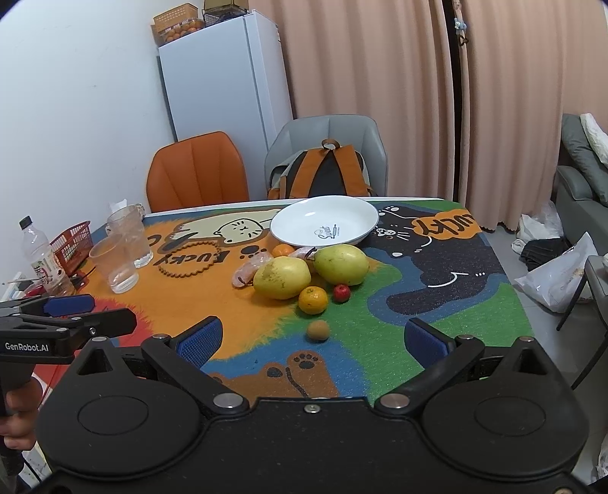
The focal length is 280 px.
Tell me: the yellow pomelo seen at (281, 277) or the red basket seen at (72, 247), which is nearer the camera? Closer: the yellow pomelo
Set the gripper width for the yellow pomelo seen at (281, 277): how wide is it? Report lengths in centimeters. Somewhere near 8.1 centimeters.
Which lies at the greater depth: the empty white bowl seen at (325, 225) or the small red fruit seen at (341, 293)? That would be the empty white bowl.
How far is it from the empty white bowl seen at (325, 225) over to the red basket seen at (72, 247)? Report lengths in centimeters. The distance is about 75.1 centimeters.
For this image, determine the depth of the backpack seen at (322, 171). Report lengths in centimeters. About 93.0 centimeters.
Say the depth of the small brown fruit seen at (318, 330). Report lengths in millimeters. About 335 millimeters.
